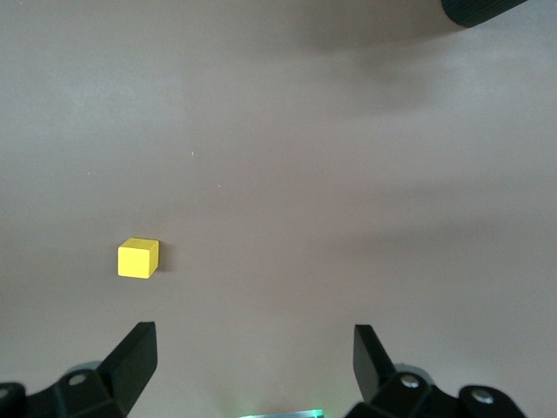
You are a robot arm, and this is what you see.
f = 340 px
i wonder if the yellow block is wider than 30 mm
A) No
B) Yes
B)
camera to the yellow block distance pls
A) 360 mm
B) 529 mm
C) 778 mm
B)
